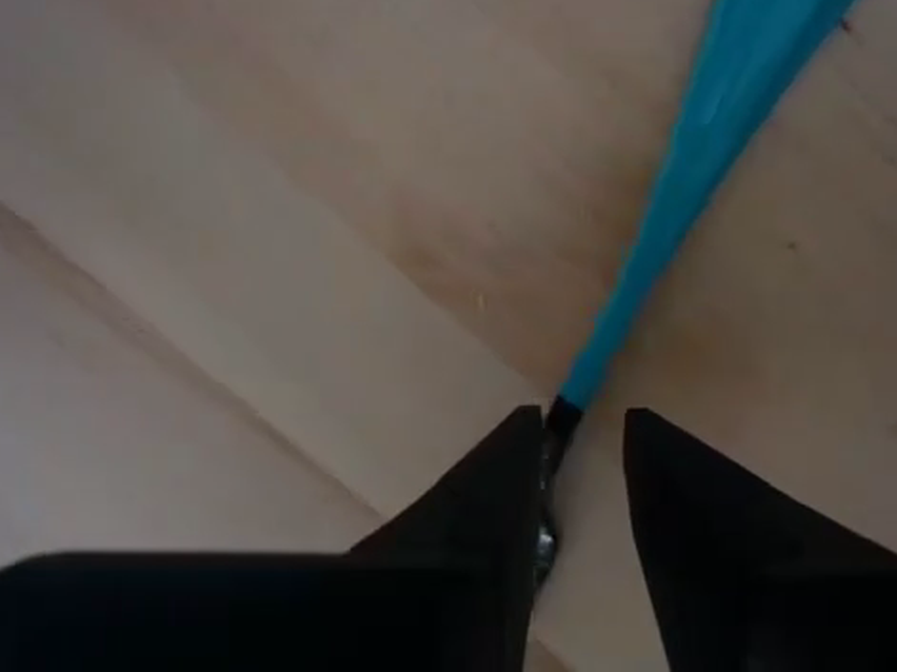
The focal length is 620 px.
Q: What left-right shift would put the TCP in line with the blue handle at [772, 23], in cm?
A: The off-center distance of the blue handle at [772, 23] from the gripper centerline is 3.0 centimetres right.
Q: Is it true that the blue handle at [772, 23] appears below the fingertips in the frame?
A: No.
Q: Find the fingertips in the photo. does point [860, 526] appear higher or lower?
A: In the photo, point [860, 526] appears lower than the fingertips.
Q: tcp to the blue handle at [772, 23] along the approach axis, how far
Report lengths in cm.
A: The axial distance from the jaws to the blue handle at [772, 23] is 2.1 centimetres.
